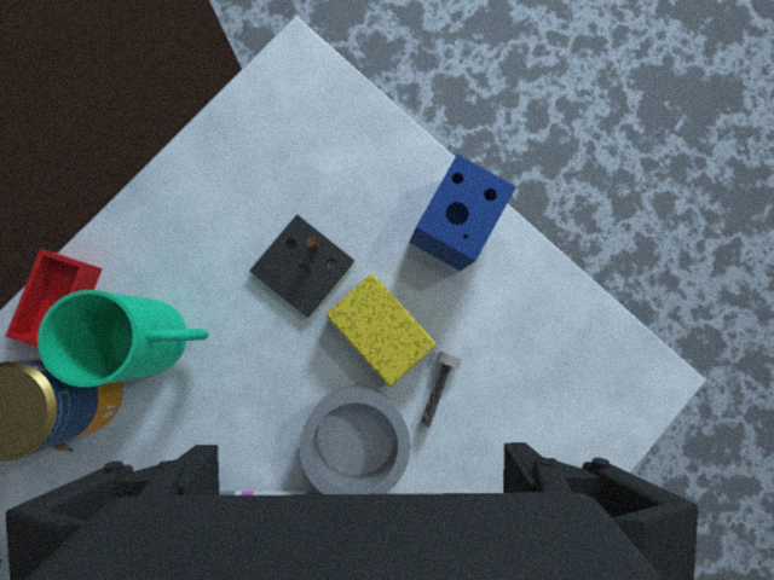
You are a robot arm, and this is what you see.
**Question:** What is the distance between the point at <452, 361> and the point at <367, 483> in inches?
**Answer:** 5

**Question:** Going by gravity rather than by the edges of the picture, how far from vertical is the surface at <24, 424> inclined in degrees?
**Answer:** 90

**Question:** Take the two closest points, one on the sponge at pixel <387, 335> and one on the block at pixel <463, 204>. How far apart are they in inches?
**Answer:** 2

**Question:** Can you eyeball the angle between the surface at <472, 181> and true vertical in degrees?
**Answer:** 90

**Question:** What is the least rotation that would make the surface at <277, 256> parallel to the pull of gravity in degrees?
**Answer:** 90

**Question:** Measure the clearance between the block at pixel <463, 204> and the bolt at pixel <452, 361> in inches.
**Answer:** 3

